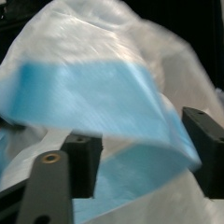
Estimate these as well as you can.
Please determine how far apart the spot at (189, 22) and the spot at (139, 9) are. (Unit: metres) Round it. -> 0.37 metres
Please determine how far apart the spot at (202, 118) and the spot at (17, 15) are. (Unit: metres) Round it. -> 1.14 metres
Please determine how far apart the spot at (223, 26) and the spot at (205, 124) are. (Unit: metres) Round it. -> 1.92 metres
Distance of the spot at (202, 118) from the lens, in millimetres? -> 86 millimetres
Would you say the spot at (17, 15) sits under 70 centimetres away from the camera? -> no
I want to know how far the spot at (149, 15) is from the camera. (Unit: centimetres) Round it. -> 137 centimetres
